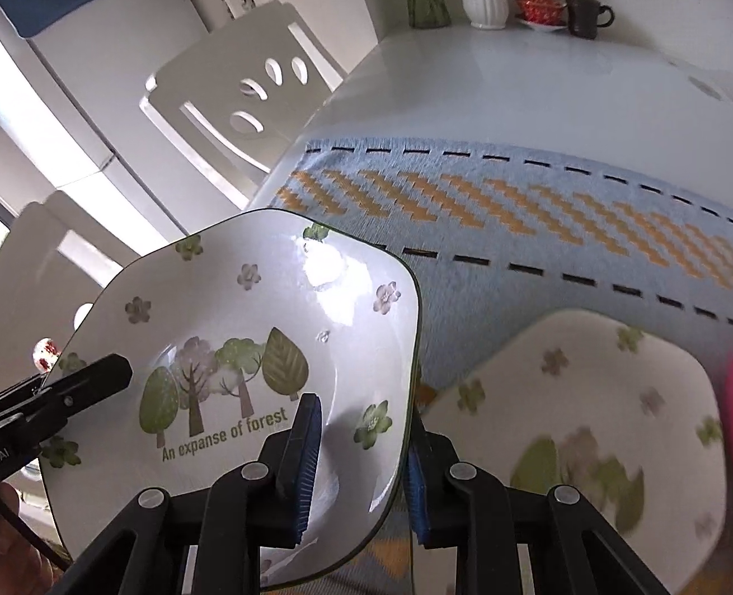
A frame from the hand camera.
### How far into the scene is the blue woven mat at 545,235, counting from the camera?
Depth: 9.2 inches.

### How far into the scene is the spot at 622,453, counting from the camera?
Depth: 5.5 inches.

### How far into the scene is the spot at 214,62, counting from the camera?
Depth: 14.0 inches.

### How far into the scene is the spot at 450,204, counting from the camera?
Depth: 10.7 inches.

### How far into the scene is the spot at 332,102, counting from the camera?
Depth: 16.9 inches.

